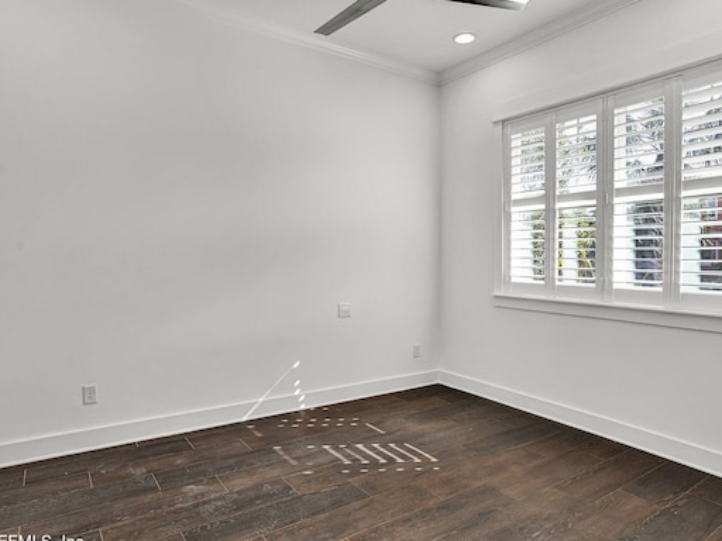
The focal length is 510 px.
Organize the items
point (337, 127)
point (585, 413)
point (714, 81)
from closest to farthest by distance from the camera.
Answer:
point (714, 81), point (585, 413), point (337, 127)

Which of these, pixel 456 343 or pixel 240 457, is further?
pixel 456 343

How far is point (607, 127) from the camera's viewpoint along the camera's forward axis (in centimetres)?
332

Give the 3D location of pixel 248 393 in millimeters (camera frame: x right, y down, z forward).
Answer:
(-814, 898, 3780)

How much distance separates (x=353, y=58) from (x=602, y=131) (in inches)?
79.9

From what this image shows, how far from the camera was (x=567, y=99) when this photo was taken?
3517mm

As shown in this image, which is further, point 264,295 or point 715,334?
point 264,295

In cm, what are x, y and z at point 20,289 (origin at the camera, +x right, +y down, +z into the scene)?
(-193, 11, 299)

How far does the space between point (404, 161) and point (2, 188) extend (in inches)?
114

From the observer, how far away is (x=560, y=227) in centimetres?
365

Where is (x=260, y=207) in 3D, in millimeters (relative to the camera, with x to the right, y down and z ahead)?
(-734, -460, 3785)

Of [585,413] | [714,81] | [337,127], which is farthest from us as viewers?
[337,127]

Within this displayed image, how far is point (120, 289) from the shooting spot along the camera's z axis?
3.28 m

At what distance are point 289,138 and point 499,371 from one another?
2.48 metres

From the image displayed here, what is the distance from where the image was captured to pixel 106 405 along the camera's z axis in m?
3.25

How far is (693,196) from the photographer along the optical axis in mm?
2844

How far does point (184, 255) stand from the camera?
3486 millimetres

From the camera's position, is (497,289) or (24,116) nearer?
(24,116)

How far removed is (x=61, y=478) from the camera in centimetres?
282

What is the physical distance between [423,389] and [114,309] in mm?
2608

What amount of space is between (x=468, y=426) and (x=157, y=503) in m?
2.06

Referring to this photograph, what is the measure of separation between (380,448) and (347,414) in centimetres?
70

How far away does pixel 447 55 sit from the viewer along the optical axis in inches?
168
